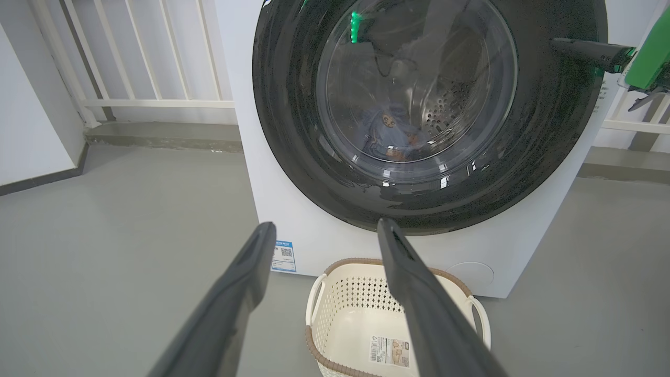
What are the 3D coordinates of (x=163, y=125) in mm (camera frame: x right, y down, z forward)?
(-981, -331, 1430)

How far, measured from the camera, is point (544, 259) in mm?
665

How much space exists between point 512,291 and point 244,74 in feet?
2.389

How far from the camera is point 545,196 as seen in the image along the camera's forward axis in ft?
1.347

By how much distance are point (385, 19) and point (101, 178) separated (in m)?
1.394

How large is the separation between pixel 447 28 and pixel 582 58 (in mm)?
157

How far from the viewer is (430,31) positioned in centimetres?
34.3

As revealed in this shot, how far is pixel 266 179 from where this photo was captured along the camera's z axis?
19.30 inches

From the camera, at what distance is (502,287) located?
53.8 centimetres

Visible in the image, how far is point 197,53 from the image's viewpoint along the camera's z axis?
111.6 centimetres

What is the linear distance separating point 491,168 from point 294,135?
30.6cm

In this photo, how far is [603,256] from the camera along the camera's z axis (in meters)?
0.668

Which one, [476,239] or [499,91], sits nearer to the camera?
[499,91]

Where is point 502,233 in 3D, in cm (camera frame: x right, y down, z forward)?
(31.0, 9.2, 46.3)

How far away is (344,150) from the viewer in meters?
0.454

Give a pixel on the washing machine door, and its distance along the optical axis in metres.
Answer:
[293,131], 0.409 metres

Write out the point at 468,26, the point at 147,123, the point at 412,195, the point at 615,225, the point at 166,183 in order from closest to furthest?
the point at 468,26
the point at 412,195
the point at 615,225
the point at 166,183
the point at 147,123

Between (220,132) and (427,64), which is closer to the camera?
(427,64)
